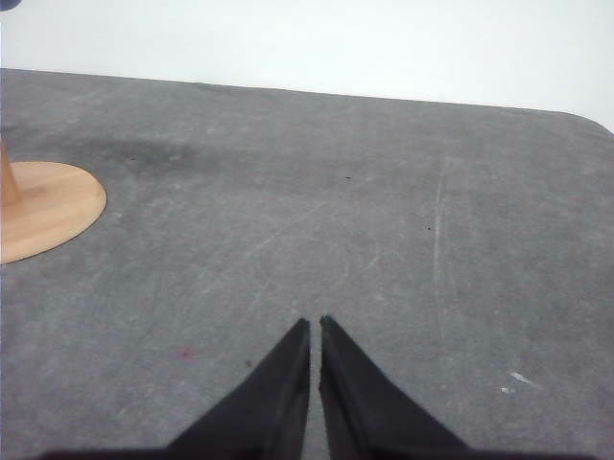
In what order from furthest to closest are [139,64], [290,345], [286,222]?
1. [139,64]
2. [286,222]
3. [290,345]

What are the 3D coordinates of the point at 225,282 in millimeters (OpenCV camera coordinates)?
(-63, 38, 306)

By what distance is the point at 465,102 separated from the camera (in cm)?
68.7

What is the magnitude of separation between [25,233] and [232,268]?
157mm

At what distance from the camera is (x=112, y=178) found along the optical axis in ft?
1.38

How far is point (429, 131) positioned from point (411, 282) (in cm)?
32.5

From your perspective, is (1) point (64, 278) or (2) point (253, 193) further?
(2) point (253, 193)

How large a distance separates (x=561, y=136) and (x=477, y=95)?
14.4 centimetres

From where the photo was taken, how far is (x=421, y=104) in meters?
0.68

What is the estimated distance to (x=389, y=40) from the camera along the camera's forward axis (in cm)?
64.6

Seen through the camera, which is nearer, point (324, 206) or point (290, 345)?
point (290, 345)

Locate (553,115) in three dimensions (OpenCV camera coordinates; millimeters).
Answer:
(369, -176, 678)

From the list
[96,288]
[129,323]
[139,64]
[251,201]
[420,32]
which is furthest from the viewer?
[139,64]

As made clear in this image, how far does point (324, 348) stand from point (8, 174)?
13.87 inches

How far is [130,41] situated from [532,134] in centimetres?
60.8

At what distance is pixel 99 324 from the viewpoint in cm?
26.6

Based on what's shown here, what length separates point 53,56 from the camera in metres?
0.69

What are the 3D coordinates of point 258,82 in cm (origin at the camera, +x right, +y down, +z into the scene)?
(-9.1, -23.3, 69.4)

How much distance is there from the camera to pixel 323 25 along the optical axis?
0.64 m

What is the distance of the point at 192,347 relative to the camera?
25.6 cm

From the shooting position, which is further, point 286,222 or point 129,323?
point 286,222

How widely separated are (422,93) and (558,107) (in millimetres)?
213

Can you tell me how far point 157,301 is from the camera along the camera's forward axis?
286 millimetres
